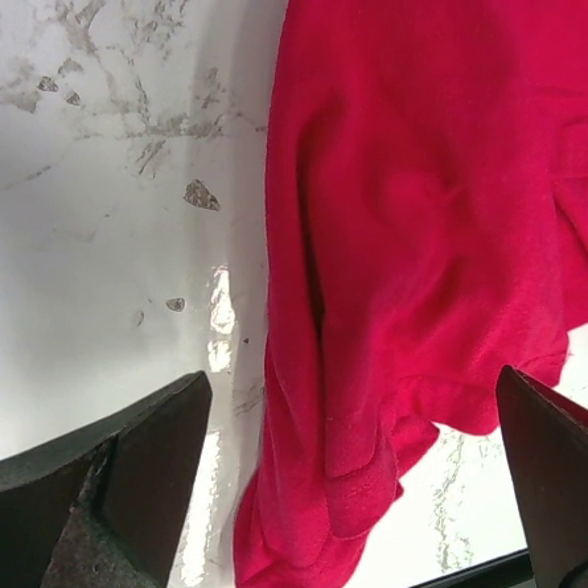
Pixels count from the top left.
For the crimson red t-shirt at (497, 171), what's the left/right correction for the gripper? Reply in plain English.
It comes to 4.4 cm to the right.
Along the approach direction, how far is the crimson red t-shirt at (497, 171) past the fingertips? Reply in plain English.
Around 5.2 cm to go.
